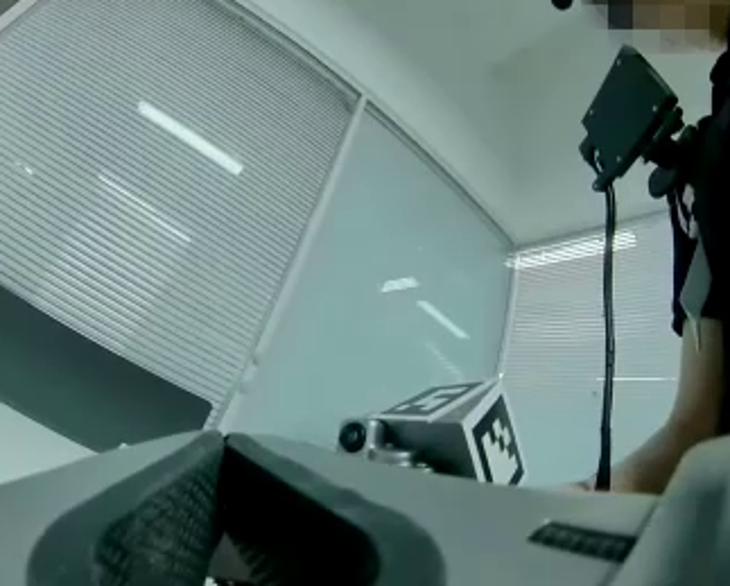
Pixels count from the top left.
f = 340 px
[request] State how much farther from the camera pixel (x=351, y=1) is than pixel (x=342, y=139).
Options: 99 cm | 21 cm | 45 cm
[reply] 21 cm
[request] I need to know which of pixel (x=299, y=421) and pixel (x=195, y=358) is farther from the camera.
Options: pixel (x=299, y=421) | pixel (x=195, y=358)
[reply] pixel (x=299, y=421)
[request] What's the straight distance from pixel (x=333, y=424) over to pixel (x=351, y=1)?
Options: 200 cm | 320 cm
[reply] 200 cm
[request] Estimate the camera's range to pixel (x=177, y=37).
Options: 27 cm | 88 cm | 49 cm
[reply] 88 cm
